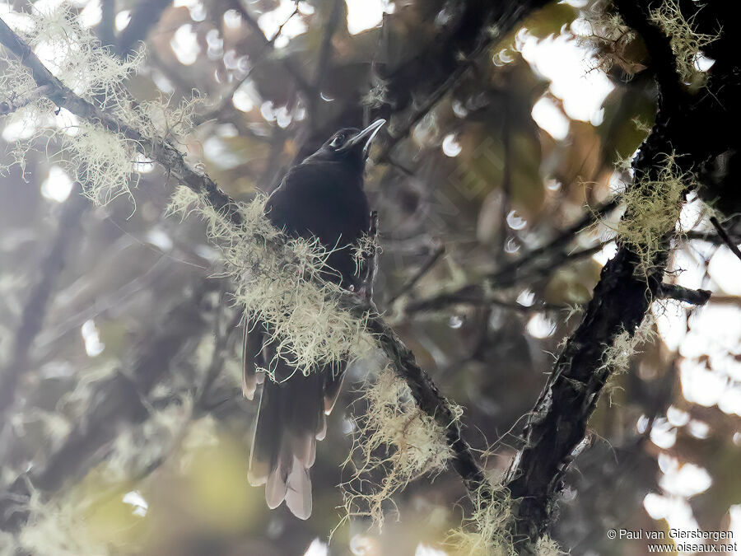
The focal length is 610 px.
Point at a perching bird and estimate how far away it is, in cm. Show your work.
Pixel: (315, 393)
Edge pixels: (272, 505), (342, 129)
Size in pixels = √((342 − 272)² + (505 − 129)²) = 382 px
Physical size ≈ 22.0 cm
Depth = focal length × physical size / size in pixels = 610 × 22.0 / 382 = 35.1 cm
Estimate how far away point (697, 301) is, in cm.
33.5
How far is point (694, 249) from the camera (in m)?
0.334
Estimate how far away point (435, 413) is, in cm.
33.0
